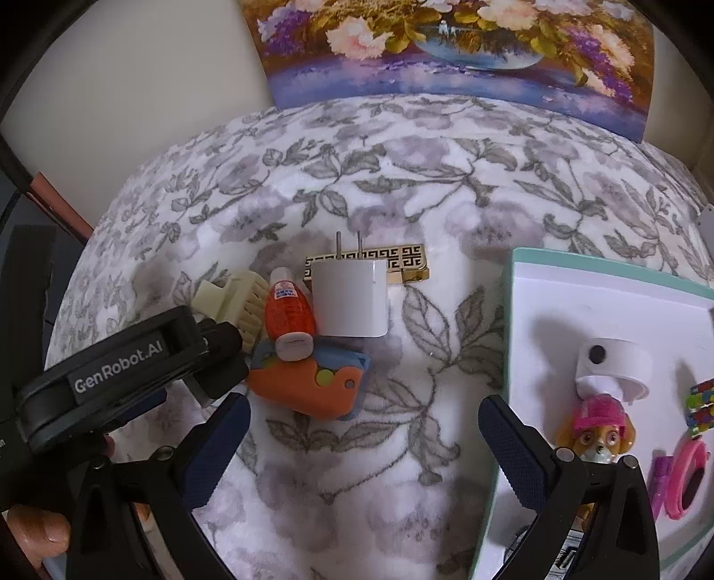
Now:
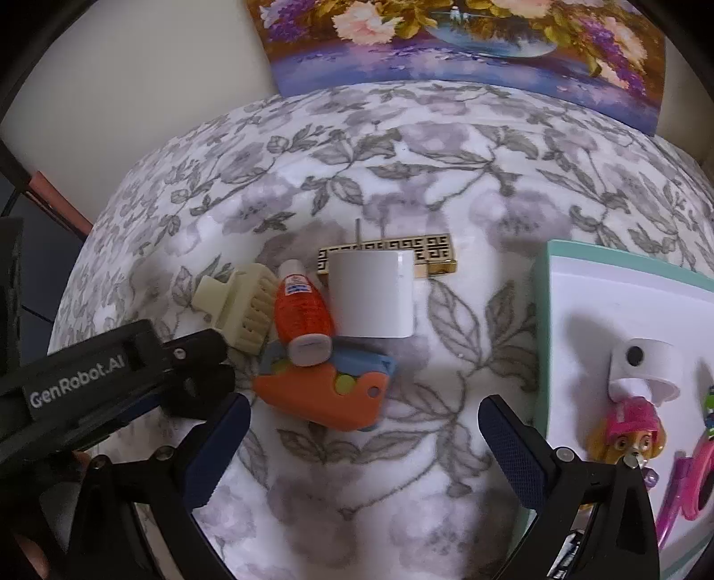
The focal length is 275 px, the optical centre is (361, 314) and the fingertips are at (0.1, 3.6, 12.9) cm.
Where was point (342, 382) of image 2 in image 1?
[323, 375]
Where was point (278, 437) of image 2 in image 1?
[267, 426]
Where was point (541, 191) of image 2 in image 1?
[516, 201]
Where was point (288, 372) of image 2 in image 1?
[276, 367]
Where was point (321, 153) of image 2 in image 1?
[312, 167]
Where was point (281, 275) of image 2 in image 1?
[272, 281]
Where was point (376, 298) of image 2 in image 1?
[352, 302]
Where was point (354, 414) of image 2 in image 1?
[333, 404]
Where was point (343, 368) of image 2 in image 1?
[324, 363]
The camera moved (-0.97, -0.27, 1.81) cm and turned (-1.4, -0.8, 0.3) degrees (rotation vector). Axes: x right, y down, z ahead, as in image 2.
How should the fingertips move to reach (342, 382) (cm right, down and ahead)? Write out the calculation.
In image 1: (323, 375)
Lens distortion: small
Without the rotation = (323, 375) rotated by (1.4, 0.8, -0.3) degrees = (327, 368)
Shift in x = 327 - 342 = -15 px
Pixels from centre = 327 - 361 = -34 px
Depth = (focal length × move right - pixels from centre × move ahead) / shift = (275 × (-0.97) - (-34) × 1.81) / (-15) = (-266.75 - (-61.54)) / (-15) = -205.21 / (-15) = 13.7 cm
Right of the camera = (x - centre x) × depth / focal length = (342 - 361) × 13.7 / 275 = -0.9 cm
Down from the camera = (y - centre y) × depth / focal length = (382 - 314) × 13.7 / 275 = 3.4 cm
From the fingertips = (right, down, depth) - fingertips = (-0.9, 3.4, 13.7) - (0.1, 3.6, 12.9) = (-1.0, -0.2, 0.8) cm
Is that point where the fingertips would close? maybe
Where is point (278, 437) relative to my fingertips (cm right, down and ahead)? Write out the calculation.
In image 1: (267, 426)
Lens distortion: noticeable, but triangulation still works here
Without the rotation = (267, 426) rotated by (1.4, 0.8, -0.3) degrees = (273, 418)
Shift in y = 418 - 437 = -19 px
Pixels from centre = 418 - 314 = 104 px
Depth = (focal length × move down - pixels from centre × move ahead) / shift = (275 × (-0.27) - 104 × 1.81) / (-19) = (-74.25 - 188.24) / (-19) = -262.49 / (-19) = 13.8 cm
Right of the camera ≈ -4.6 cm
Down from the camera ≈ 6.8 cm
From the fingertips = (right, down, depth) - fingertips = (-4.6, 6.8, 13.8) - (0.1, 3.6, 12.9) = (-4.7, 3.2, 0.9) cm
Is that point where the fingertips would close? no
